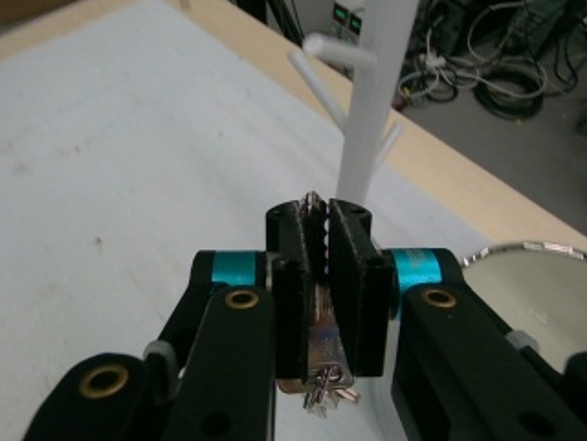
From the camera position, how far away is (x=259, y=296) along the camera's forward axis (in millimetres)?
71

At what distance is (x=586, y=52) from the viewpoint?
5.048 ft

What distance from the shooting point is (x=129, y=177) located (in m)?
0.373

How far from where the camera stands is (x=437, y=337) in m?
0.062

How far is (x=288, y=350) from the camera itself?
8.1cm

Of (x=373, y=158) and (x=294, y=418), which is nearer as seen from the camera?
(x=373, y=158)

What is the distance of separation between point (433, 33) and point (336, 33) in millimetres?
361

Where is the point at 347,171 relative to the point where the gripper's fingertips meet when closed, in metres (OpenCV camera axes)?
(0.028, -0.035, 0.121)

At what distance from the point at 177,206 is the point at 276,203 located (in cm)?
8.9

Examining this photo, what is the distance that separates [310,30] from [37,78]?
1.406 metres

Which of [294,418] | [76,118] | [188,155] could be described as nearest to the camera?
[294,418]

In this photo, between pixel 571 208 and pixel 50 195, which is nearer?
pixel 50 195

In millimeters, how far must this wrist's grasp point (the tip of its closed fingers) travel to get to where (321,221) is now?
11

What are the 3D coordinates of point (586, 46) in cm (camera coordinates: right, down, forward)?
(110.4, -65.6, 155.6)

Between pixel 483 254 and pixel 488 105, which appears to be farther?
pixel 488 105

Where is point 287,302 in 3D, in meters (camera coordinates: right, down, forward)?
(-0.001, 0.016, 0.079)

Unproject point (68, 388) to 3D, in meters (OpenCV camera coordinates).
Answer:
(-0.030, 0.023, 0.052)

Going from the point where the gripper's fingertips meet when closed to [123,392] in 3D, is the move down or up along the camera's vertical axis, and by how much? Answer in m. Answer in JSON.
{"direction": "down", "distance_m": 0.017}

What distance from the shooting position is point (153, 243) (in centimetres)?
33.6

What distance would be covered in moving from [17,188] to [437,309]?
1.367 ft

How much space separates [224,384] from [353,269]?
3.9 cm

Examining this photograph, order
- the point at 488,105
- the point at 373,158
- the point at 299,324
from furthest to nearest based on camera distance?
the point at 488,105
the point at 373,158
the point at 299,324

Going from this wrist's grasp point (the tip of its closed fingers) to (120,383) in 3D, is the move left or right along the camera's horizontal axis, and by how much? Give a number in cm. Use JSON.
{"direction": "left", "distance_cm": 2.7}

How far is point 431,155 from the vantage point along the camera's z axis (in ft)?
1.273

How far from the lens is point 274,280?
0.257 feet

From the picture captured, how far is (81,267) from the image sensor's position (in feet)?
1.060

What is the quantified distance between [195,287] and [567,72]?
5.933ft
